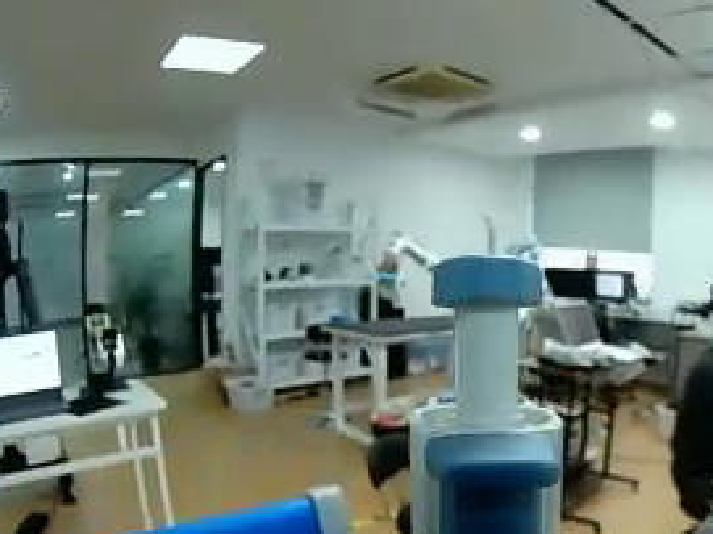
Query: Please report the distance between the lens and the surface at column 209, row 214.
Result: Approximately 6.05 m.
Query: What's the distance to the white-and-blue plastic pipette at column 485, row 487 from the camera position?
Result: The camera is 0.07 m from the white-and-blue plastic pipette at column 485, row 487.
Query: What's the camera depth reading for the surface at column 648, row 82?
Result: Close to 3.51 m.
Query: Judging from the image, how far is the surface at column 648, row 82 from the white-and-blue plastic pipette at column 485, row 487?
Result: The distance is about 4.23 m.
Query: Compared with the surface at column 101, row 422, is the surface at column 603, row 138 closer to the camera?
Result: Nope
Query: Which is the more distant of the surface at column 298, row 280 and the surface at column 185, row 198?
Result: It's the surface at column 185, row 198.
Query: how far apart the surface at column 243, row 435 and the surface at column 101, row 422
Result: Around 2.25 m.
